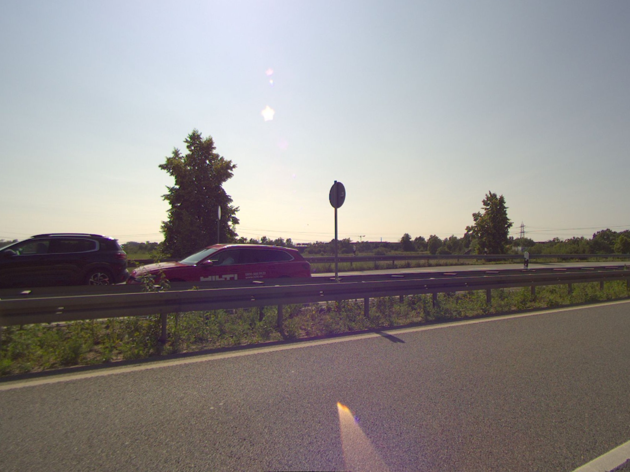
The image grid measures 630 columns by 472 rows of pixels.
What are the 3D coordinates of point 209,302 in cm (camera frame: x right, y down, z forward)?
(-162, 99, 591)

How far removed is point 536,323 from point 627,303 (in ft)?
15.4

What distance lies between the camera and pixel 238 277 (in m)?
8.25

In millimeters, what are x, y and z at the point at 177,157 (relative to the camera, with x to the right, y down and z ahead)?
(-7163, -3919, 20113)

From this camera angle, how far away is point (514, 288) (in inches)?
459

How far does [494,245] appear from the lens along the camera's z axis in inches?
1507

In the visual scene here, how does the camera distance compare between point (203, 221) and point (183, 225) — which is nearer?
point (183, 225)

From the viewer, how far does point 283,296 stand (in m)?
6.60

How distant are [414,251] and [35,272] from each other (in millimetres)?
21440

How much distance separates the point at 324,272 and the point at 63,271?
7211 mm

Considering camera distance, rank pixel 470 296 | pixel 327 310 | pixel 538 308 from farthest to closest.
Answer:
pixel 470 296 → pixel 538 308 → pixel 327 310

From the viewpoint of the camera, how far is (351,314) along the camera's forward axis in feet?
25.0

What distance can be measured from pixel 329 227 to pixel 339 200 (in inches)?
26.4

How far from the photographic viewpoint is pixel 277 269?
10.4 m

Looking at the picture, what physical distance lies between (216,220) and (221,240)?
108cm

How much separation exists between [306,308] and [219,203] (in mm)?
13417

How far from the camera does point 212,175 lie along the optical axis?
21169 mm

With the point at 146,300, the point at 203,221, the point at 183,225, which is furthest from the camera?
the point at 203,221

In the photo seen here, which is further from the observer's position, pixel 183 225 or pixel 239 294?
pixel 183 225

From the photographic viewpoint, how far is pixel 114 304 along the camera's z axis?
17.2 feet

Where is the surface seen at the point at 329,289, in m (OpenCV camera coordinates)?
(0.26, 0.94, 7.07)

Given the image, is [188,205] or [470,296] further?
[188,205]

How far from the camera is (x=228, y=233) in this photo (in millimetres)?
20829
